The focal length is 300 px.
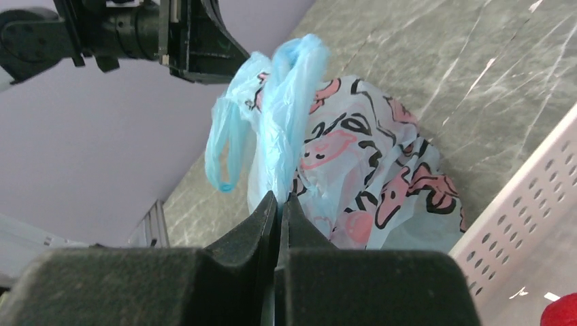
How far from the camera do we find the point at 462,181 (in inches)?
11.08

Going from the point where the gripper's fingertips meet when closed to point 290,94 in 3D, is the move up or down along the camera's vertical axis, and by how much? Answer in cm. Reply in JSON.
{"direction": "up", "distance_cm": 5.4}

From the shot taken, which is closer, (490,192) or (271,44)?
(490,192)

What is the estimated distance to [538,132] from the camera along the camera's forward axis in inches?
10.15

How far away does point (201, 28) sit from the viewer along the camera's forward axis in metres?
0.31

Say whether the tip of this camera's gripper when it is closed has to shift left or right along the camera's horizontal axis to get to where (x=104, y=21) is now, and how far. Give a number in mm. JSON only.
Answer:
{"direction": "left", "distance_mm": 196}

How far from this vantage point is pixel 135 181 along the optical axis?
736mm

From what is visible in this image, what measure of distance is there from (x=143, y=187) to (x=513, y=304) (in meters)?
0.77

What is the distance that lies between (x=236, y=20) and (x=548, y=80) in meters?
0.61

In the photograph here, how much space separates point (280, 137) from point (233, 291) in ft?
0.33

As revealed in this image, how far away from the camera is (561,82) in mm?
264

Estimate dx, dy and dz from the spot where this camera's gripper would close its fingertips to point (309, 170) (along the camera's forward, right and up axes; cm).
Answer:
(6.4, 1.7, 1.3)

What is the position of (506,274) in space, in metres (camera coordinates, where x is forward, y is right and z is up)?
(0.218, 0.159, -0.084)

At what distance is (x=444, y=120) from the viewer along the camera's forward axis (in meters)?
0.33

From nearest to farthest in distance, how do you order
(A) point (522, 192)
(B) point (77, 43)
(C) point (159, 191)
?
(A) point (522, 192) → (B) point (77, 43) → (C) point (159, 191)

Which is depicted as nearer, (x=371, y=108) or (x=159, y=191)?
(x=371, y=108)

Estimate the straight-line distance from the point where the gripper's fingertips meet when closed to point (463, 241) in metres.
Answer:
0.12

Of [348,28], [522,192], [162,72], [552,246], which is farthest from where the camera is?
[162,72]

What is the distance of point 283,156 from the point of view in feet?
0.45

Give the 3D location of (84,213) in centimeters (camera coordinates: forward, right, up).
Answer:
(71.1, -50.9, -12.6)

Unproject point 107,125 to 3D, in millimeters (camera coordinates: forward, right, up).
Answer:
(656, -416, 80)

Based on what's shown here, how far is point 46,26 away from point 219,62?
168 mm

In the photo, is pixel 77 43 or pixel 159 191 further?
pixel 159 191

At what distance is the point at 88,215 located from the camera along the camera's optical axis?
717 mm

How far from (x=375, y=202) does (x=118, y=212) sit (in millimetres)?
737

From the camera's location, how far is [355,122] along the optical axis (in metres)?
0.25

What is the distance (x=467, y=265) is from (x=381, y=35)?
39.7 cm
